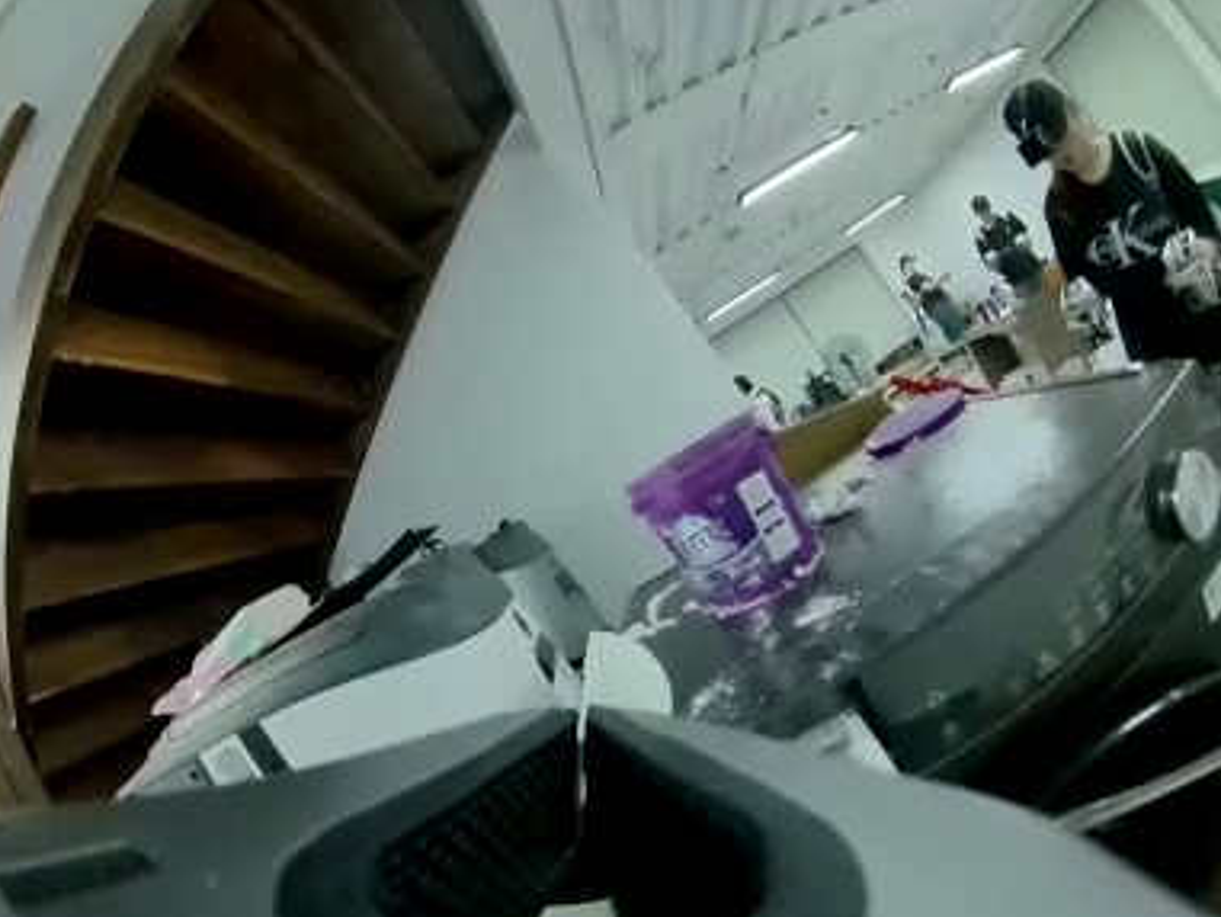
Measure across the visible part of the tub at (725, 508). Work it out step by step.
True span ≈ 13.4 cm
Opposite edges: (675, 560), (791, 485)
Apparent span = √((791 - 675)² + (560 - 485)²) = 138 px
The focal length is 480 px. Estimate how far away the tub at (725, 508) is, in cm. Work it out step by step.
Distance from the camera = focal length · true span / apparent span = 480 · 13.4 / 138 = 46.6 cm
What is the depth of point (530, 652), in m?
0.663
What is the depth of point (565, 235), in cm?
172.9
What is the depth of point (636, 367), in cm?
171.8
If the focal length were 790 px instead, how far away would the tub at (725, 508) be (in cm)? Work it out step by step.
Distance from the camera = focal length · true span / apparent span = 790 · 13.4 / 138 = 76.7 cm
